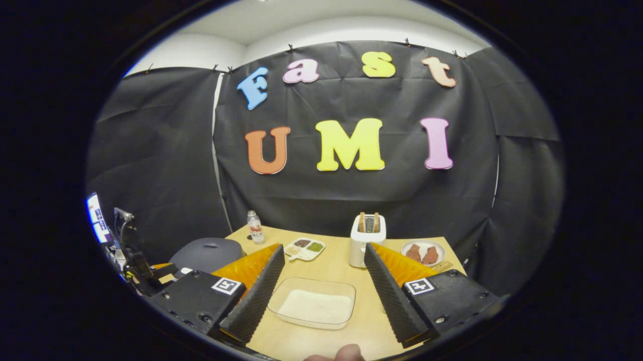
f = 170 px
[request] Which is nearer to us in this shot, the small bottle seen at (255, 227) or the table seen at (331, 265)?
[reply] The table.
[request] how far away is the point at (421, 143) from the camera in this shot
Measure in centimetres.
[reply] ~69.1 cm.
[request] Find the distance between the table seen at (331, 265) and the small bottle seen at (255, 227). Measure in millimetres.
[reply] ~377 mm.
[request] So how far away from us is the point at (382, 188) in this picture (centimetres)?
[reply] ~77.6 cm.
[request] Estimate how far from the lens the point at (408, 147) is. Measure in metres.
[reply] ~0.714 m.
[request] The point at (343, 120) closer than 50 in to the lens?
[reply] Yes.
